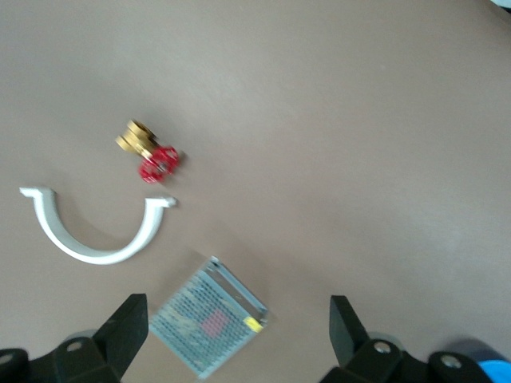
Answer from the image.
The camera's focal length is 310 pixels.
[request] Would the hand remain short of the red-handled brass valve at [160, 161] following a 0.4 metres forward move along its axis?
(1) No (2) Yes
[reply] 1
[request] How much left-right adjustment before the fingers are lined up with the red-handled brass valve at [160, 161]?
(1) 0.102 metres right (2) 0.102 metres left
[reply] 2
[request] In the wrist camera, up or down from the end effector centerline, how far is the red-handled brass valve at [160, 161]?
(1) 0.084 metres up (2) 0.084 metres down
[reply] 1
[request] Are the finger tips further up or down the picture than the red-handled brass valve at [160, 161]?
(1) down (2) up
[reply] 1
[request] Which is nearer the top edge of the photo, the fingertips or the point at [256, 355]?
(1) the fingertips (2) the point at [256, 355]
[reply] 1
